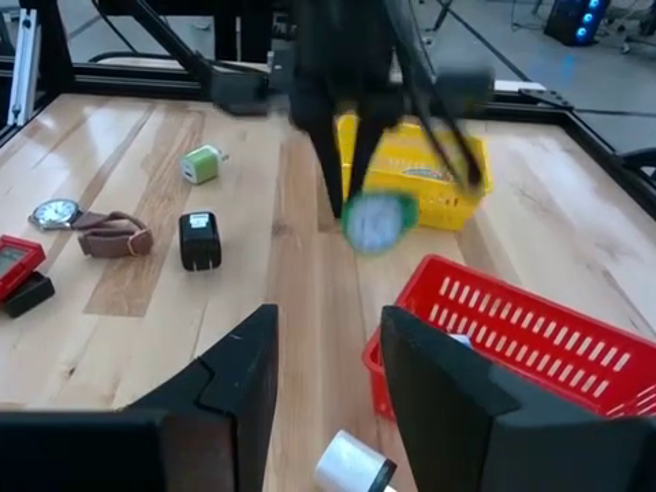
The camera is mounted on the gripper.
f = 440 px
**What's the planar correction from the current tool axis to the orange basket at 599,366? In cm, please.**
right by 18.4, down by 11.0

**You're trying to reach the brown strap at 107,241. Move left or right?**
left

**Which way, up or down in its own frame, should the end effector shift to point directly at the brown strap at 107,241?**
down

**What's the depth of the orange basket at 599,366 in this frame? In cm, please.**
27.4

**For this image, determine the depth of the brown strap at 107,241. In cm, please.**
36.2

